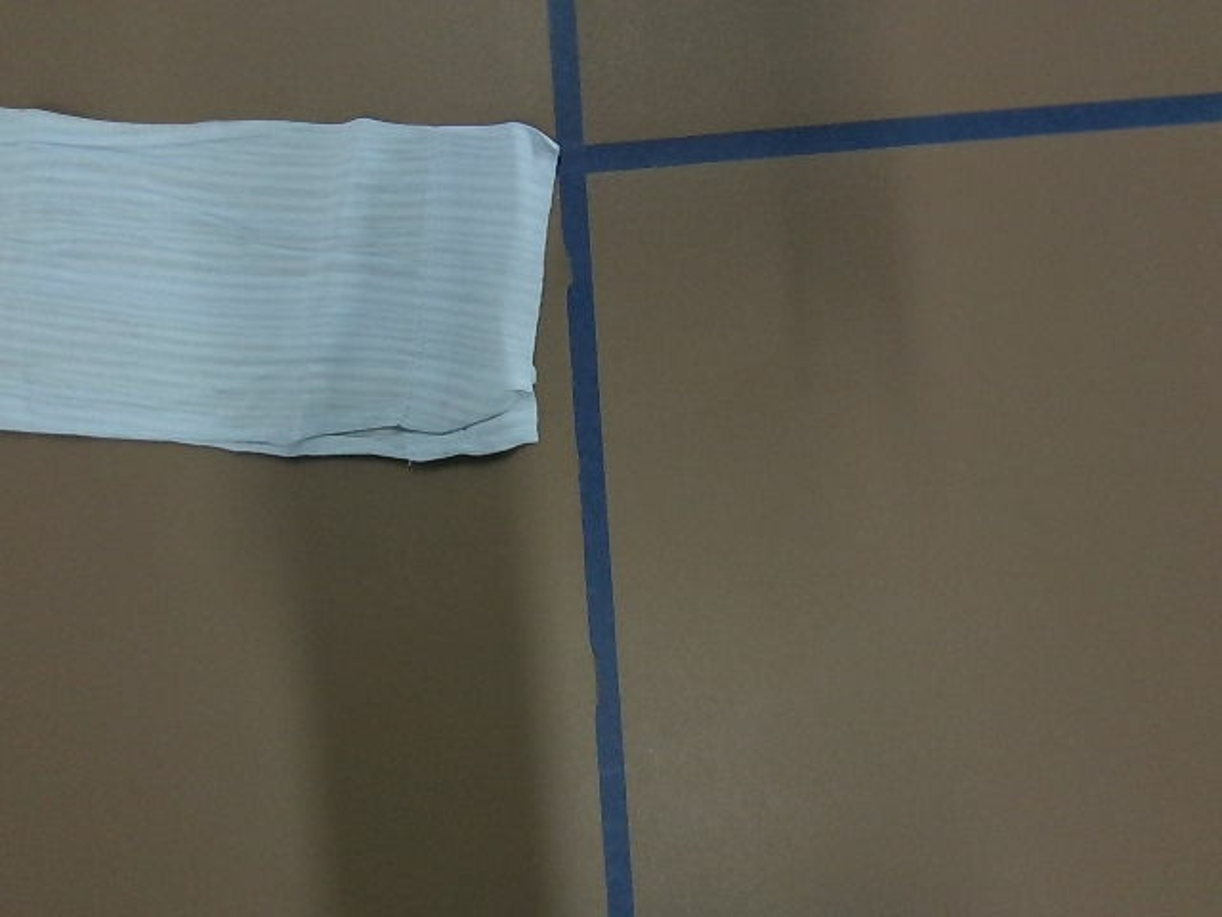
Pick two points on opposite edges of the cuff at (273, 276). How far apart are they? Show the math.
Actual size ≈ 12.4 cm
Opposite edges: (267, 454), (280, 122)
Size in pixels = sqrt((280 - 267)^2 + (454 - 122)^2) = 332 px
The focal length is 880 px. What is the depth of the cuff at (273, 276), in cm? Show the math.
Depth = focal length * actual size / size in pixels = 880 * 12.4 / 332 = 32.9 cm
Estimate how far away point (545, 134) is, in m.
0.324
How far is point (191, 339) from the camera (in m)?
0.335
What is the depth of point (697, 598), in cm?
33.4
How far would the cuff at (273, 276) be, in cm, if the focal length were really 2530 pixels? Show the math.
Depth = focal length * actual size / size in pixels = 2530 * 12.4 / 332 = 94.5 cm
